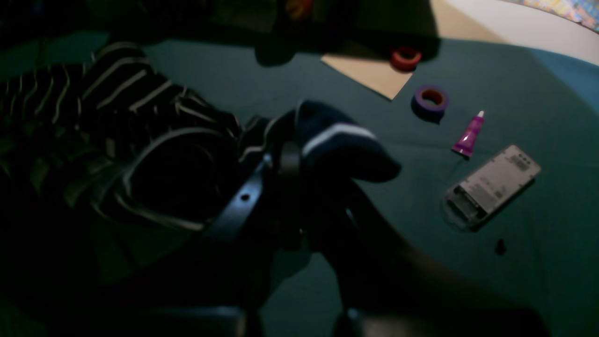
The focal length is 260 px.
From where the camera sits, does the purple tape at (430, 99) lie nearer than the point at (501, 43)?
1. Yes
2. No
1.

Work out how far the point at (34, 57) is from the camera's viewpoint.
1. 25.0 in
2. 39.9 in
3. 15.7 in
3.

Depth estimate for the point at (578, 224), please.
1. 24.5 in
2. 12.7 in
2.

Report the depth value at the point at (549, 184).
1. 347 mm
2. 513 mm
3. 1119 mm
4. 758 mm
1.

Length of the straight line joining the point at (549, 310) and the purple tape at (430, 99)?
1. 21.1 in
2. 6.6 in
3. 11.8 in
3.

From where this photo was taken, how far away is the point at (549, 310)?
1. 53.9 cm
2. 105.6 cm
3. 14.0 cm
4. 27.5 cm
4.

